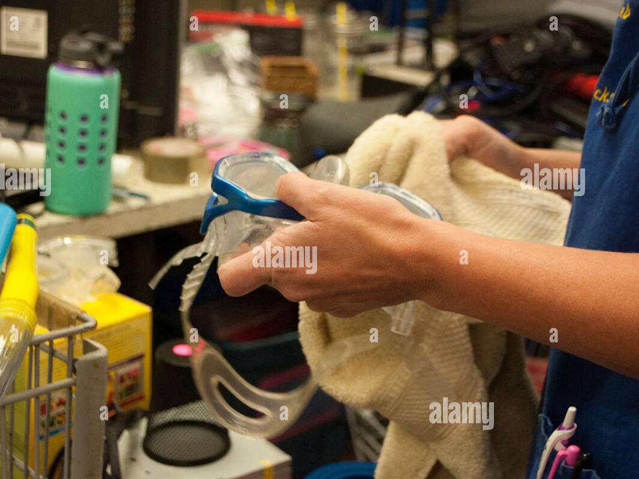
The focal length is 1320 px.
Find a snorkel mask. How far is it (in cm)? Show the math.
Pixel: (235, 237)
Endpoints: (250, 436), (276, 155)
Apparent size = √((276 − 250)² + (436 − 155)²) = 282 px
True size ≈ 28.8 cm
Depth = focal length × true size / apparent size = 1320 × 28.8 / 282 = 134.8 cm
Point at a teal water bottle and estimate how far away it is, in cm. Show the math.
Pixel: (81, 124)
Endpoints: (75, 213), (87, 33)
Apparent size = √((87 − 75)² + (213 − 33)²) = 180 px
True size ≈ 24.7 cm
Depth = focal length × true size / apparent size = 1320 × 24.7 / 180 = 181.1 cm
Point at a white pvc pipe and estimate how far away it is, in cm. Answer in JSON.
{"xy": [36, 158], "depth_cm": 189.4}
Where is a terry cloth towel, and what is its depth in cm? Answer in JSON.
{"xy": [442, 339], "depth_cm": 139.7}
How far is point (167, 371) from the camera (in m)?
1.884
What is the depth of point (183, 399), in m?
1.896
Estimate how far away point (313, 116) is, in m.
2.266
